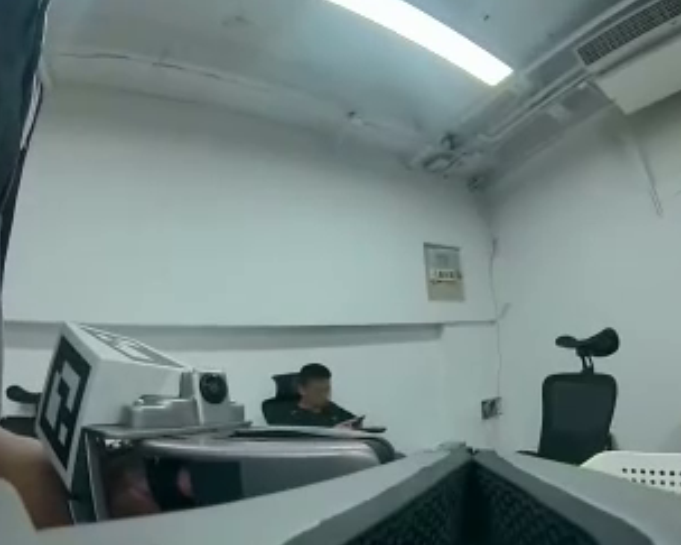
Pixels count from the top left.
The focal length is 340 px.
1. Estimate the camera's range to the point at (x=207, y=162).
About 8.7 ft.
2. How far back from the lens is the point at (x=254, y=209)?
About 8.9 ft.
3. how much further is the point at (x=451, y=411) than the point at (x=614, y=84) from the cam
About 4.1 ft.
